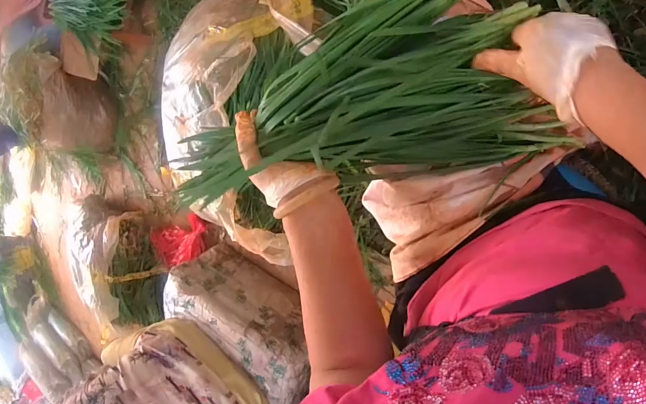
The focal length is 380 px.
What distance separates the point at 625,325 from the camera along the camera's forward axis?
16.7 cm

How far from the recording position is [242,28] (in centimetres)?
71.1

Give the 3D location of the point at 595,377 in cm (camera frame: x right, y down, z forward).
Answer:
(14.3, 10.5, 15.5)

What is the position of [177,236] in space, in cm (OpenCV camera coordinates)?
(-52.3, 12.9, 128.5)

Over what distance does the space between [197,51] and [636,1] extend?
83.0 cm

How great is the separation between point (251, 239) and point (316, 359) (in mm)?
484

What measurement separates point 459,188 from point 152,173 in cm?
127.7

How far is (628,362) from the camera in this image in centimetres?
14.4

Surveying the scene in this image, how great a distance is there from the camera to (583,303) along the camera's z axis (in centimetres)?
22.5

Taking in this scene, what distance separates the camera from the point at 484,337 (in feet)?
0.699

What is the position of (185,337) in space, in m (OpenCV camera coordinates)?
(-0.368, 0.351, 0.906)

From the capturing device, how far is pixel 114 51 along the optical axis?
1.060 m

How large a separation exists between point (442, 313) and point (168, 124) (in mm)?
812

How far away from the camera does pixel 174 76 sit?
798 millimetres

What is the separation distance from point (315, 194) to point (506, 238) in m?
0.190

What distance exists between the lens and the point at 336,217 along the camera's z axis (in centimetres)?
38.1

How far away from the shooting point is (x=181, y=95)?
79.1 cm
